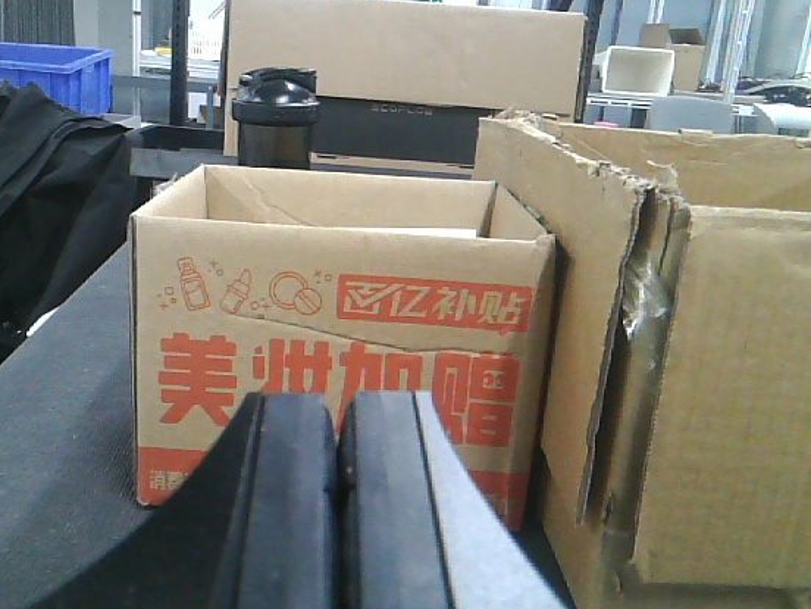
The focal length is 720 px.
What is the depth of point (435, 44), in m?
1.01
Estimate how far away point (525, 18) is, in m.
1.03
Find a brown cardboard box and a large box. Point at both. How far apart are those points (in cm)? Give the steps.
Brown cardboard box: at (375, 49), depth ~ 100.4 cm
Large box: at (271, 284), depth ~ 32.1 cm
Offset in the image plane ~ 29.4 cm
Depth offset = 100.4 - 32.1 = 68.3 cm
Total distance = sqrt(offset in the image plane**2 + depth offset**2) = sqrt(29.4**2 + 68.3**2) = 74.4 cm
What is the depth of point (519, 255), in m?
0.29
